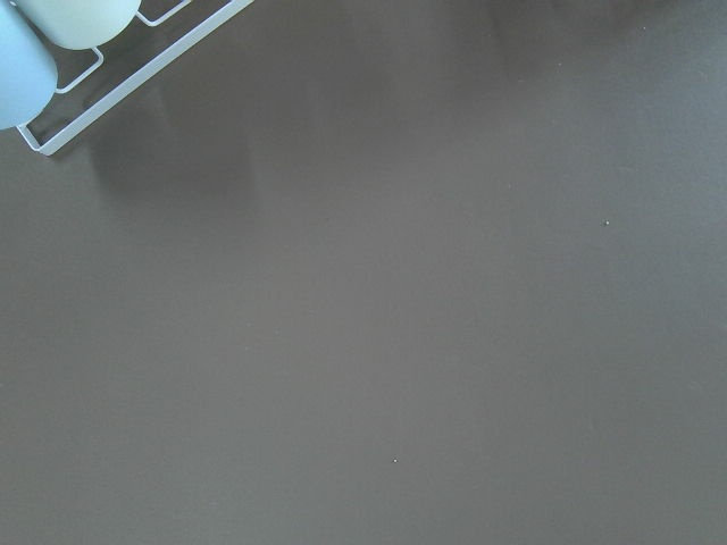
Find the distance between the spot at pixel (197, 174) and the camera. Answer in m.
I'd estimate 0.408m.
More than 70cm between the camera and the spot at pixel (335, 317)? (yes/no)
no
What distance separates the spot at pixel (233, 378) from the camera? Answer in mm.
Roughly 398mm.
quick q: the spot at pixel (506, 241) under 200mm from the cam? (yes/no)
no
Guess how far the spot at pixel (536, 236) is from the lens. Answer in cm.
The spot at pixel (536, 236) sits about 39.0cm away.
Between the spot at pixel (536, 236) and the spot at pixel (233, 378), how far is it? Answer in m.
My estimate is 0.249m.
